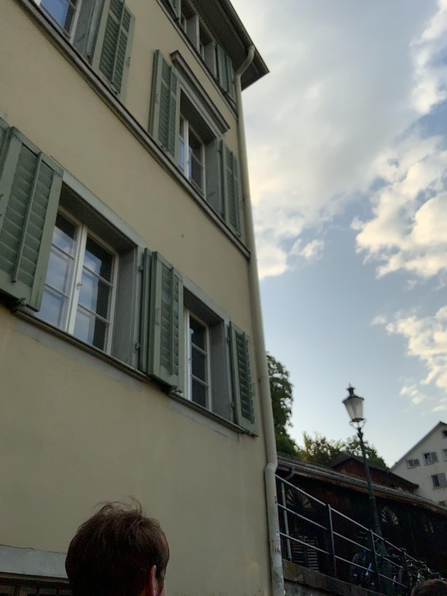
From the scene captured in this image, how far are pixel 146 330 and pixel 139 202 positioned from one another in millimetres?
1334

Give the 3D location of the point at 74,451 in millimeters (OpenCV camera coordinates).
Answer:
(-914, 946, 3062)

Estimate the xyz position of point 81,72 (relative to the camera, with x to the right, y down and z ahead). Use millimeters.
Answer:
(-1282, -2012, 4508)

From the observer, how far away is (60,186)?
3.73 meters

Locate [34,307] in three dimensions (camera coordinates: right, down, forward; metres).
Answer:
(-1.15, 0.07, 3.06)

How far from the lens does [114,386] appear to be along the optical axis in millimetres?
3582

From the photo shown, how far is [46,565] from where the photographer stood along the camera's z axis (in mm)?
2557

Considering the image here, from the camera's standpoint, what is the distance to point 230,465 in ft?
15.7

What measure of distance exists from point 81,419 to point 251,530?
2606 mm

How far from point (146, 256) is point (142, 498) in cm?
200

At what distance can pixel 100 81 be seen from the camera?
15.5 feet

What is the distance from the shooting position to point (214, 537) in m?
4.15

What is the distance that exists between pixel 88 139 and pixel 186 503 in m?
3.09

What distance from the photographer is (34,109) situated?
147 inches

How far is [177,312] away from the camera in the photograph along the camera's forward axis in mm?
4574

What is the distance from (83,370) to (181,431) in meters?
1.22

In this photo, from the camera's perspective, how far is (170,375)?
13.8 feet

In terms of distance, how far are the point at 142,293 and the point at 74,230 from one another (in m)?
0.76
